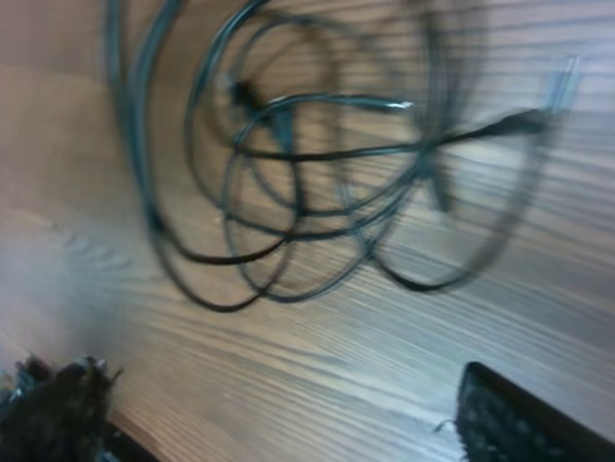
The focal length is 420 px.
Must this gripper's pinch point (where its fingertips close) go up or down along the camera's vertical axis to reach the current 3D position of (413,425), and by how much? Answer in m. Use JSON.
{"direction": "down", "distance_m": 0.093}

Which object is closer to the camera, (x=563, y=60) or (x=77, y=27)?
(x=563, y=60)

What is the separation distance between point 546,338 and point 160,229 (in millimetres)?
302

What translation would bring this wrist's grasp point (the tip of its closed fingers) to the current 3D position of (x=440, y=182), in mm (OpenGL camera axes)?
(81, 62, -149)

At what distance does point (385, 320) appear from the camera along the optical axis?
27.4cm

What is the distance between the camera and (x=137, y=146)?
36.8 centimetres

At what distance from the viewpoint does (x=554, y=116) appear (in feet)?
0.694

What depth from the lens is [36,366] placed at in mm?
524

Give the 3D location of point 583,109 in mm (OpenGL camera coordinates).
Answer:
(133, 59, -205)

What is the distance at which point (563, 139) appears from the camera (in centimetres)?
21.1

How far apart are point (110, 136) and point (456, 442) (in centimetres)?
37.8

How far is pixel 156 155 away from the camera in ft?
1.172

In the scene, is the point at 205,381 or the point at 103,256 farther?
the point at 103,256

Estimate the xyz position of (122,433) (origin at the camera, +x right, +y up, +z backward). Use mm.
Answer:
(-206, -225, -451)

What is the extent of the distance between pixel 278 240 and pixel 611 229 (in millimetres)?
196

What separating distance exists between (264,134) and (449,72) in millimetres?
129

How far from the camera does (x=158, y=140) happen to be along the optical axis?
35.3cm

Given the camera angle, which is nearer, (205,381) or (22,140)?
(205,381)

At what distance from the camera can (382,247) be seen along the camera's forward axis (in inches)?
10.52

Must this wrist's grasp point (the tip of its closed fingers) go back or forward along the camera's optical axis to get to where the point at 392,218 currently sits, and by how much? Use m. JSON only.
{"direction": "forward", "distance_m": 0.167}

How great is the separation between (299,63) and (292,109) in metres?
0.030

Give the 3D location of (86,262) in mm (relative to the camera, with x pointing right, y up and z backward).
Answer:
(-239, -34, -437)

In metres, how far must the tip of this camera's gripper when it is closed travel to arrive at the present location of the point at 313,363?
0.223

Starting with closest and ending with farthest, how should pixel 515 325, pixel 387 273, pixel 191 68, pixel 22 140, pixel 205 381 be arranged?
pixel 515 325, pixel 387 273, pixel 191 68, pixel 205 381, pixel 22 140

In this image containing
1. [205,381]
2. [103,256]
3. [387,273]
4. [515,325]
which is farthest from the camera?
[103,256]

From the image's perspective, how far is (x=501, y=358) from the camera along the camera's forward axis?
9.52 inches

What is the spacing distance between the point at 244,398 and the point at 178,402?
0.285 feet
